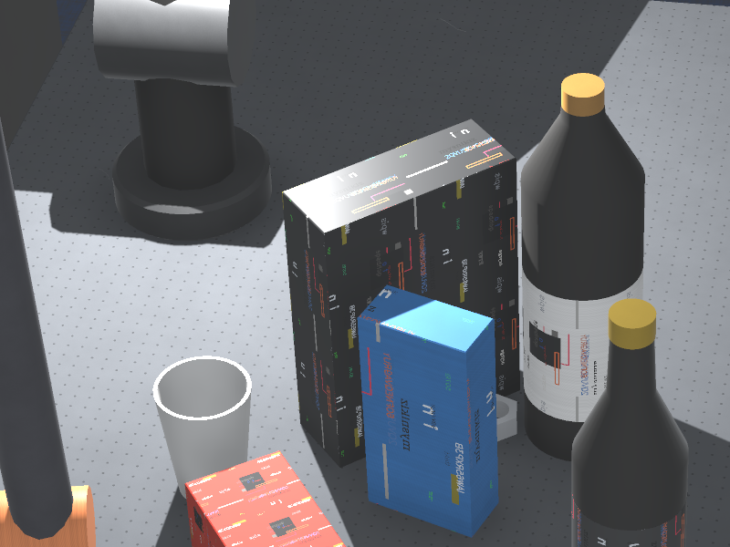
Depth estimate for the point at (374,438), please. 2.05 m.
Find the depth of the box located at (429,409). 2.00 m.
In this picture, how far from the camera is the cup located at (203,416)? 2.11 m.
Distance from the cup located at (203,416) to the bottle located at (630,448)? 0.42 m.
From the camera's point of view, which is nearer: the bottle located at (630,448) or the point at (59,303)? The bottle located at (630,448).
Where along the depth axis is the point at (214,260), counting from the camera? 2.33 m.
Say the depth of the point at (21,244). 1.73 m.
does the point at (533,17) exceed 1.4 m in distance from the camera Yes.
